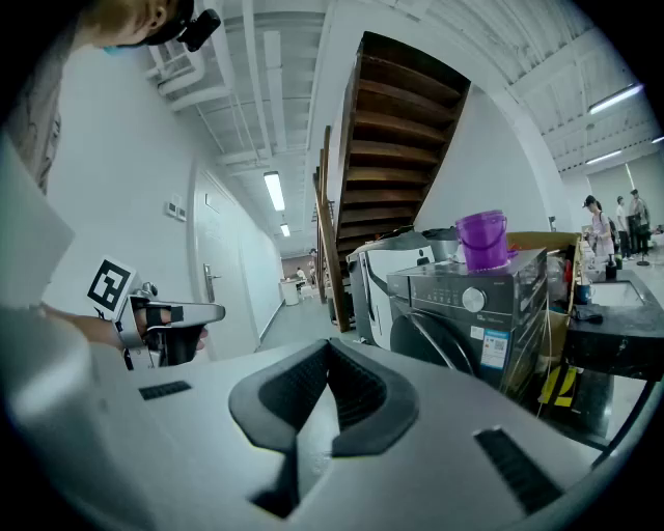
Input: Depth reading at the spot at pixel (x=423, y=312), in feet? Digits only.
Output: 1.7
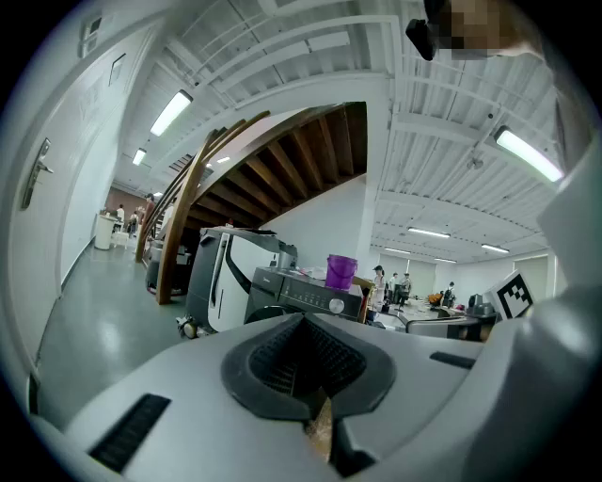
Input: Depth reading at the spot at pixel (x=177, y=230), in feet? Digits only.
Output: 4.4
